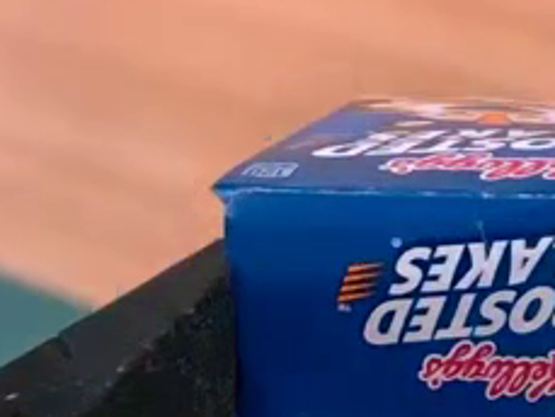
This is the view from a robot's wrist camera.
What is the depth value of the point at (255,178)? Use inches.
4.0 in
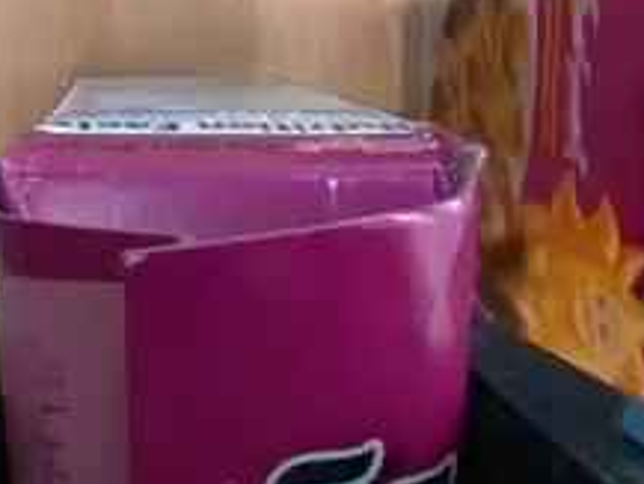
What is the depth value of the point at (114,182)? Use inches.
2.8 in
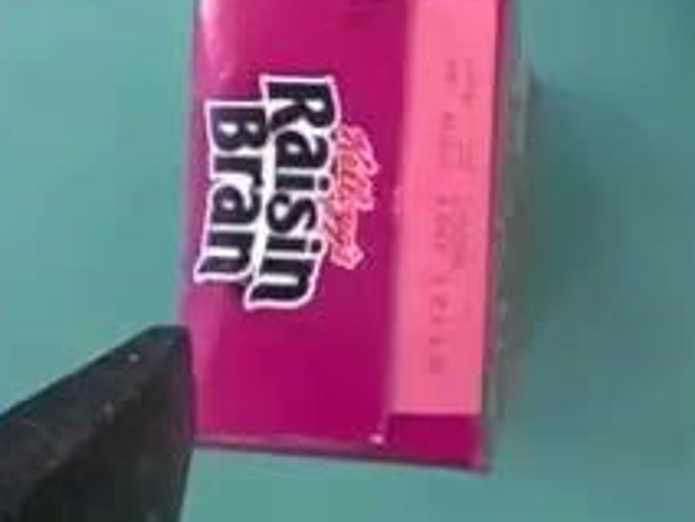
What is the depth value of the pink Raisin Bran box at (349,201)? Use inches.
5.3 in
